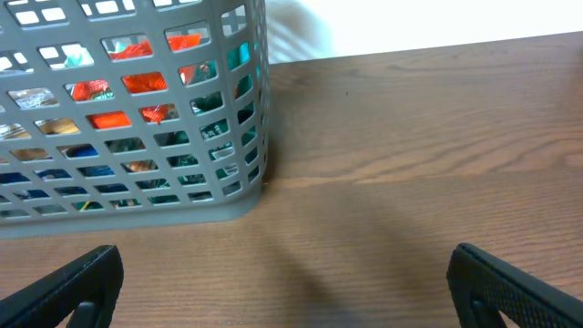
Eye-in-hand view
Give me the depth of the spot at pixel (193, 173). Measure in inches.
9.7 inches from the camera.
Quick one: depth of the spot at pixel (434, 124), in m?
Estimated at 0.389 metres.
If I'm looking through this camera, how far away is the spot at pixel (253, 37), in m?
The depth is 0.212 metres.
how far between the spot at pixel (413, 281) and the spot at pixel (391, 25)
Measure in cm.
They're about 48.5 centimetres apart.
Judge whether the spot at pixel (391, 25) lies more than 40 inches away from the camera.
No
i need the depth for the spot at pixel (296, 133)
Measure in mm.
About 407 millimetres from the camera.
